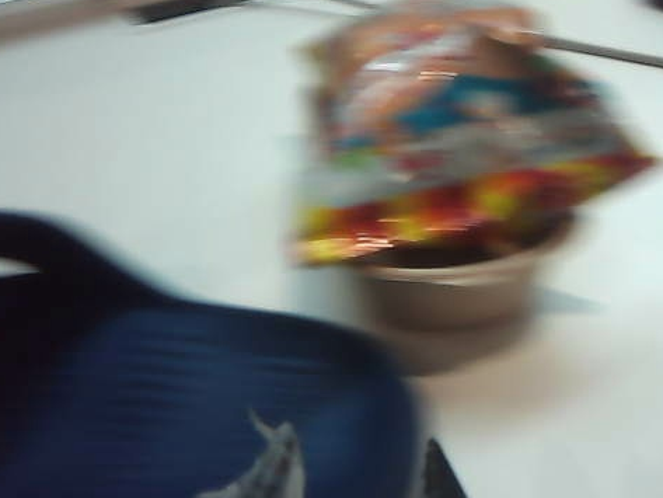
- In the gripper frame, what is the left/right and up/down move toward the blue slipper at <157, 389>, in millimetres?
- left 84 mm and down 84 mm
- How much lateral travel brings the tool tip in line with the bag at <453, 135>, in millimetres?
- right 20 mm
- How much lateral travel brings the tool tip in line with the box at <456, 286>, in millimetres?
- right 21 mm
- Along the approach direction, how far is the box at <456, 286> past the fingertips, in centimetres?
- 12.7 cm
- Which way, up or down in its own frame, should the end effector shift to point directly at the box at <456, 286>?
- down
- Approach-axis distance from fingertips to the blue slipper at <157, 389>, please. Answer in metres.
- 0.099 m
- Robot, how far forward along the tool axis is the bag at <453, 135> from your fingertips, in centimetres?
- 15.5 cm
